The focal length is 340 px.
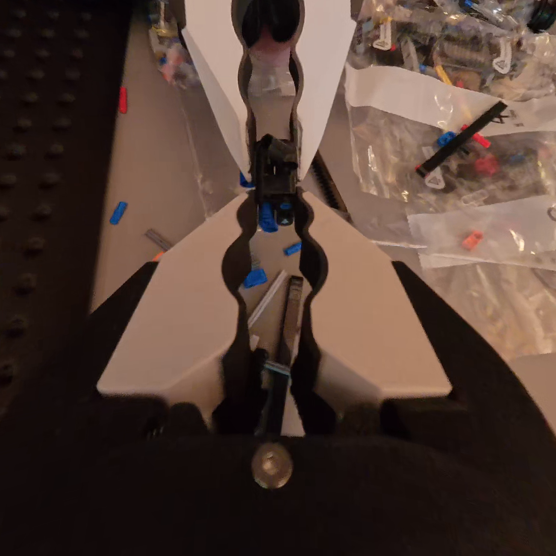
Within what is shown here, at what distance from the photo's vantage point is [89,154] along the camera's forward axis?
0.216m

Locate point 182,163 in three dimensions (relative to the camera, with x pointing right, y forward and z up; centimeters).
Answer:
(-7.0, 24.0, 8.6)

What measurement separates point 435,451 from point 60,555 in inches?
2.09

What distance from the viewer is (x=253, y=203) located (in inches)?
4.75

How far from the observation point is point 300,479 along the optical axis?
0.053 m

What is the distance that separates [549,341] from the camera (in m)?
0.236

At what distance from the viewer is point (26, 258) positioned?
0.618 ft

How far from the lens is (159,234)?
22.4 centimetres

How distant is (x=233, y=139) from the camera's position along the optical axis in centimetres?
13.3

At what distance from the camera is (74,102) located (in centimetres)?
22.0

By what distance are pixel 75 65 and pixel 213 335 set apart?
0.867ft

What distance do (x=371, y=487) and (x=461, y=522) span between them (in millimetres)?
11

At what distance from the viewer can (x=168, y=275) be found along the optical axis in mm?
89

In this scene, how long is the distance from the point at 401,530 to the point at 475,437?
0.022m

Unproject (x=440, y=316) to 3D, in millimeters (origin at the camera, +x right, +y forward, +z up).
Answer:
(37, 81, -8)

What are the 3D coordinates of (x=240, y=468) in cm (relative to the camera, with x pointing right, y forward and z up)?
(-0.5, 5.4, -2.6)

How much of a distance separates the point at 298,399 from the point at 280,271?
76 millimetres

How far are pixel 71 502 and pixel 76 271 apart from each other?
17.5cm
